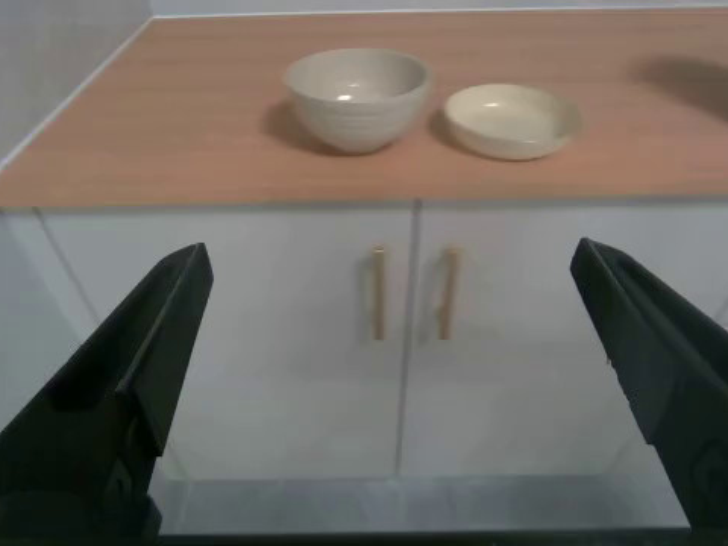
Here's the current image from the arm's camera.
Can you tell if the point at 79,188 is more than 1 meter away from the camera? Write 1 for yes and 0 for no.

0

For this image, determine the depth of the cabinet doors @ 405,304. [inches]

22.1 inches

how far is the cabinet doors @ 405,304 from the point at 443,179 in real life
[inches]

6.5 inches

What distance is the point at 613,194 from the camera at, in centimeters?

45.7 centimeters

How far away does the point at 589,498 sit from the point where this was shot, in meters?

0.983 meters

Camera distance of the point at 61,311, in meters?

0.540 meters

